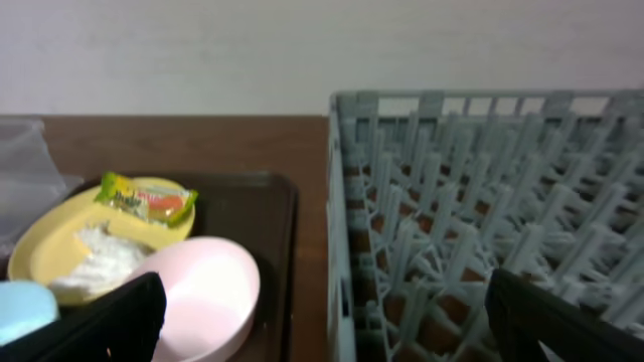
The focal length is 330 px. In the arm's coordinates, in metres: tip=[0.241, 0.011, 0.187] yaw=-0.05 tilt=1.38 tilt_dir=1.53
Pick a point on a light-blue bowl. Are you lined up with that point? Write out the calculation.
Light-blue bowl: pixel (27, 301)
Going straight down, the gripper lands: below the image
Error right in the image ≈ -0.251 m
Error up in the image ≈ 0.105 m
Image right, in the arm's axes = (cos(yaw), sin(yaw)) = (cos(-0.05), sin(-0.05)) = (0.999, -0.050)
Image up, in the arm's axes = (-sin(yaw), cos(yaw)) = (0.050, 0.999)
Move = error right × image right + error up × image up = -0.251 × (0.999, -0.050) + 0.105 × (0.050, 0.999) = (-0.245, 0.117) m
Target = tip + move = (0.241, 0.011) + (-0.245, 0.117) = (-0.004, 0.128) m
Distance to move = √((-0.245)² + 0.117²) = 0.272 m
Lined up (within 0.02 m)? 0.272 ≥ 0.02, so no
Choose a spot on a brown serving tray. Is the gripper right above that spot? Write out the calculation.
Brown serving tray: pixel (247, 202)
Going straight down, the gripper lands: below the image
Error right in the image ≈ -0.103 m
Error up in the image ≈ 0.274 m
Image right, in the arm's axes = (cos(yaw), sin(yaw)) = (cos(-0.05), sin(-0.05)) = (0.999, -0.050)
Image up, in the arm's axes = (-sin(yaw), cos(yaw)) = (0.050, 0.999)
Move = error right × image right + error up × image up = -0.103 × (0.999, -0.050) + 0.274 × (0.050, 0.999) = (-0.089, 0.279) m
Target = tip + move = (0.241, 0.011) + (-0.089, 0.279) = (0.152, 0.290) m
Distance to move = √((-0.089)² + 0.279²) = 0.293 m
Lined up (within 0.02 m)? 0.293 ≥ 0.02, so no
